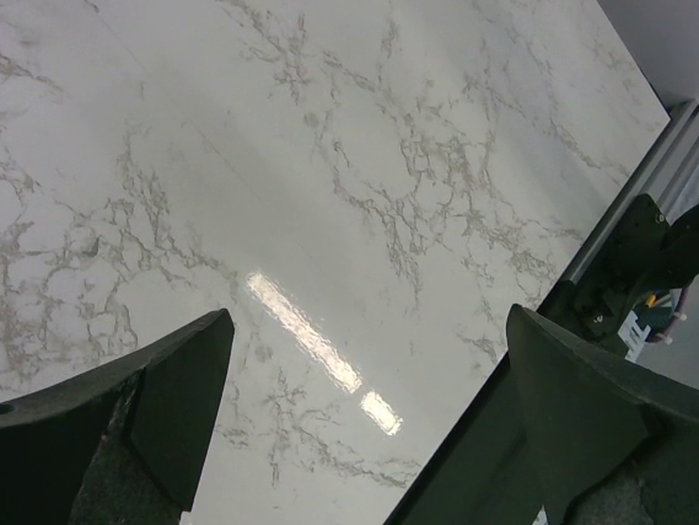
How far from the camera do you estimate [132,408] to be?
91 mm

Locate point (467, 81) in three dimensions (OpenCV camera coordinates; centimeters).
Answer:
(12.0, -18.3, 48.1)

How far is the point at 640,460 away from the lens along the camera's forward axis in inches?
2.88

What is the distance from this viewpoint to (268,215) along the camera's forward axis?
1.244ft

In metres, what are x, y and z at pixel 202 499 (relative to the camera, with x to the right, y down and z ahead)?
(-0.101, 0.163, 0.335)

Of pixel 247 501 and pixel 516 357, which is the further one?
pixel 247 501

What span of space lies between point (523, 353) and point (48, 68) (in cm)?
35.7

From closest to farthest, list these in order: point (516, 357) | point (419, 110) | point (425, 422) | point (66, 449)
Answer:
point (66, 449), point (516, 357), point (425, 422), point (419, 110)

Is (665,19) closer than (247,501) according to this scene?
No

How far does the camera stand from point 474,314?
0.448 metres

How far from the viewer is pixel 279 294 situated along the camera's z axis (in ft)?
1.231

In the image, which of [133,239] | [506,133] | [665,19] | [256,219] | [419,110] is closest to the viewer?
[133,239]

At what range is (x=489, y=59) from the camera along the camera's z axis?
49.7 centimetres

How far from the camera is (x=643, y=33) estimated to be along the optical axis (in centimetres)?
63.7

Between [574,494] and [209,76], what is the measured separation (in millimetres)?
370

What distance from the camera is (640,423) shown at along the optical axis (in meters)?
0.073

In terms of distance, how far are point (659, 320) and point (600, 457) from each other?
56.4cm

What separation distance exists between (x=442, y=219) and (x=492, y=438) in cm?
20.5

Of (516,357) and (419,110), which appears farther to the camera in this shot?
(419,110)

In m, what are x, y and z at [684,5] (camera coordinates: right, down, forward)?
(0.428, -0.328, 0.586)

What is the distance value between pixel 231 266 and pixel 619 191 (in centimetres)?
46.3

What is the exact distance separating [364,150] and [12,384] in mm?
303

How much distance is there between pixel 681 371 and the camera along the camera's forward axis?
560mm
